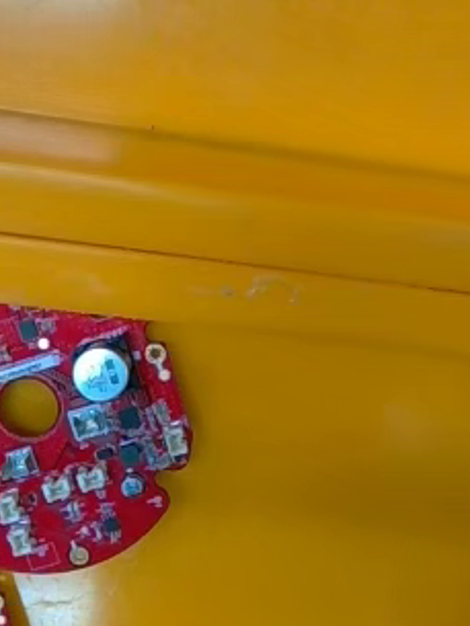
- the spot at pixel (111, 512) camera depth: 0.25 m.
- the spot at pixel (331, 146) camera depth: 0.24 m.
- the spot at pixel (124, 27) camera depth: 0.22 m.
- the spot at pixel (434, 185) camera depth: 0.23 m.
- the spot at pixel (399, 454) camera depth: 0.26 m.
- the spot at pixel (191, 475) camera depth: 0.26 m.
